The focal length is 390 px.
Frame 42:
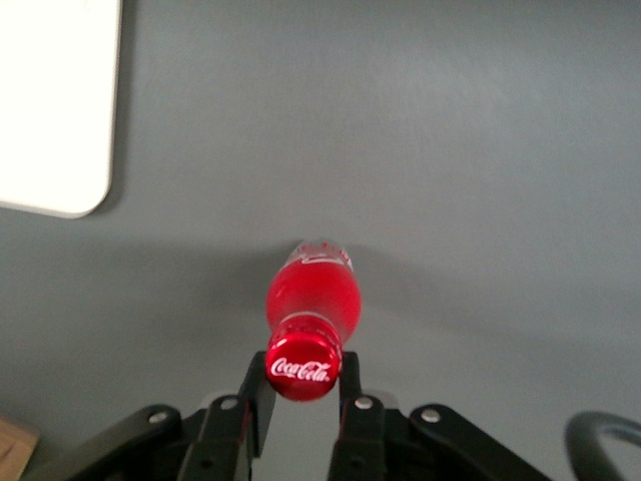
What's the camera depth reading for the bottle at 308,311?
15.1 centimeters
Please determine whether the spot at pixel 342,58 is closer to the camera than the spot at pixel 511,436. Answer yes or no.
yes
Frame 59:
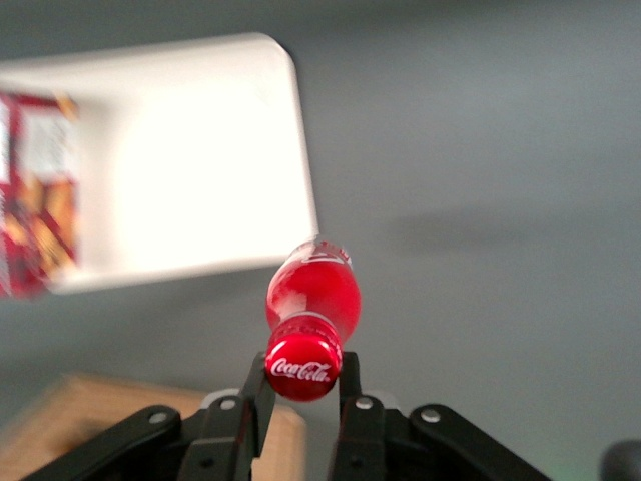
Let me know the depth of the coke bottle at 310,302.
16.8 centimeters
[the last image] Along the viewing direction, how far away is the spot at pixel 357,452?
8.0 centimeters
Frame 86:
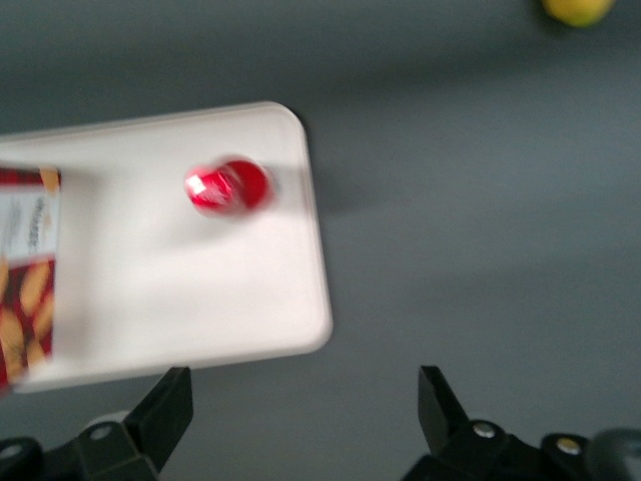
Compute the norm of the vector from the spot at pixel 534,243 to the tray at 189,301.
38.3 centimeters
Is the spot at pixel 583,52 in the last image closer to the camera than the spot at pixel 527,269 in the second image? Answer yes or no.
yes
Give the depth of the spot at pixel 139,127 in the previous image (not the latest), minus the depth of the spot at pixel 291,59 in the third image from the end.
13.1 centimeters
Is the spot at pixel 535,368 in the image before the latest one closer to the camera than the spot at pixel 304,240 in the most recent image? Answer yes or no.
no
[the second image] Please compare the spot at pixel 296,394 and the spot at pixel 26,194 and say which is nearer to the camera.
the spot at pixel 296,394
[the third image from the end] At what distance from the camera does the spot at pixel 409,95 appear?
32.7 centimeters
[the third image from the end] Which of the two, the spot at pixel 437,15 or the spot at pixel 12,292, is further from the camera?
the spot at pixel 12,292
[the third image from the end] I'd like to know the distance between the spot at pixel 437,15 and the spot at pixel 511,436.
39.9 centimeters
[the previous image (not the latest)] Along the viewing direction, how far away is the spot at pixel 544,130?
46.8 centimeters
